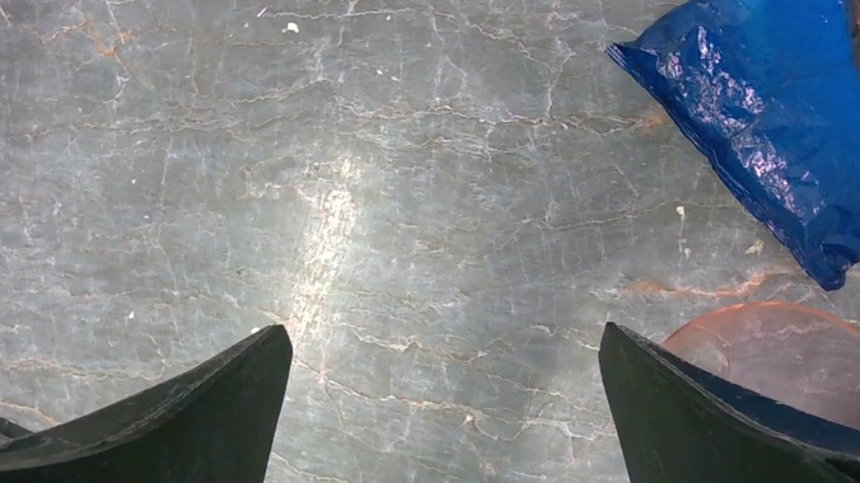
(1) What's the lateral misalignment of the blue crisp bag near (x=814, y=69) relative to the jaws? Answer in millimeters. Tell me briefly.
Solution: Around 182 millimeters to the right.
